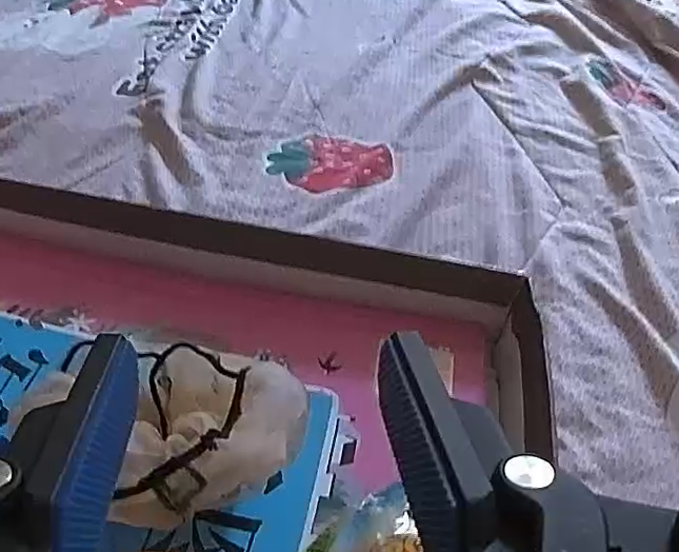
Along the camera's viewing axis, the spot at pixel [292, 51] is 45.8 cm out.
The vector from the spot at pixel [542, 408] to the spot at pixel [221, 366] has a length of 11.3 cm.
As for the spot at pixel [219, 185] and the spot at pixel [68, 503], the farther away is the spot at pixel [219, 185].
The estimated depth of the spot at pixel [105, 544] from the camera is 18.9 cm.
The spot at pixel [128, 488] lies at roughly 13.9 cm from the camera.
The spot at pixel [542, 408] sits 22.1 cm from the camera.
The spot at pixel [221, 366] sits 19.6 cm from the camera.
